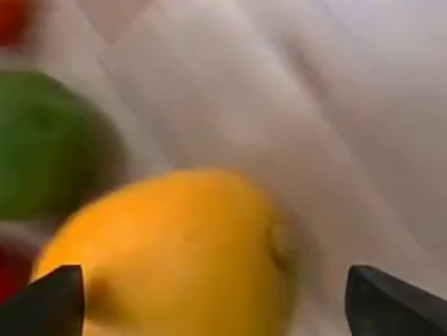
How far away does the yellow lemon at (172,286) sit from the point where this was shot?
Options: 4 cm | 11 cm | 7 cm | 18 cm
11 cm

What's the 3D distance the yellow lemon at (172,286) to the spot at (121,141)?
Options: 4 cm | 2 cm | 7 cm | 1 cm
7 cm

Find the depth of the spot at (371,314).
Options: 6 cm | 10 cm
10 cm

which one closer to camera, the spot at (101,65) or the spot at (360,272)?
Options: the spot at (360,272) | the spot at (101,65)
the spot at (360,272)

